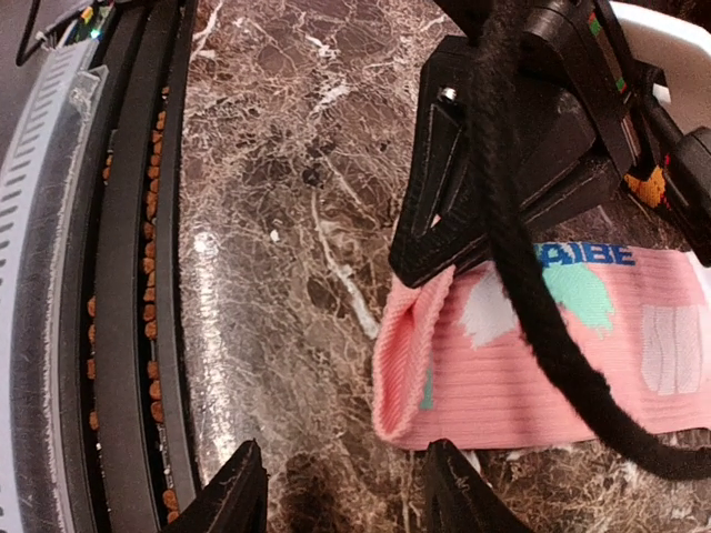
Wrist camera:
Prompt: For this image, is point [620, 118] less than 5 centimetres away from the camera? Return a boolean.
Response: false

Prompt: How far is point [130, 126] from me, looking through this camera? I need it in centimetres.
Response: 17.8 centimetres

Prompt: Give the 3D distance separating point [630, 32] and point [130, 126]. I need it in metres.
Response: 0.224 metres

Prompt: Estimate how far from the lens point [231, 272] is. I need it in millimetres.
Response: 146 millimetres

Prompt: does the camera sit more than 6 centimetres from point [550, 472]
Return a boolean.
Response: true

